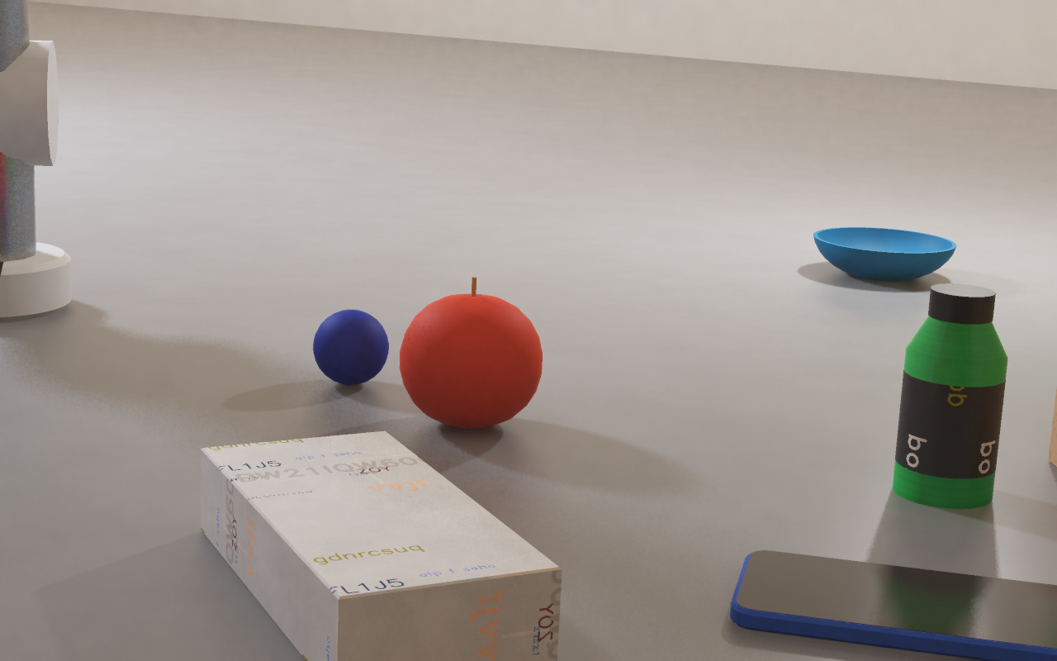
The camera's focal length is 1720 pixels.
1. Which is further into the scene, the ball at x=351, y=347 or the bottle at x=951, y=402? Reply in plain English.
My answer is the ball.
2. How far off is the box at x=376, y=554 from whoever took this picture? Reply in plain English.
61.8 cm or so.
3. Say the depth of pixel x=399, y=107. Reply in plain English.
239.2 cm from the camera.
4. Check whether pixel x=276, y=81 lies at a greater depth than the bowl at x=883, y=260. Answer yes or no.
Yes.
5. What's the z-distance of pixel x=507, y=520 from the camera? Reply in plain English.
Depth: 76.9 cm.
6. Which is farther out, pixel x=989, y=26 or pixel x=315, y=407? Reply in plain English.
I'd go with pixel x=989, y=26.
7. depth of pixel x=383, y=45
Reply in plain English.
I'd estimate 350.0 cm.
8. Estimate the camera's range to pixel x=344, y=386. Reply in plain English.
Roughly 97.6 cm.
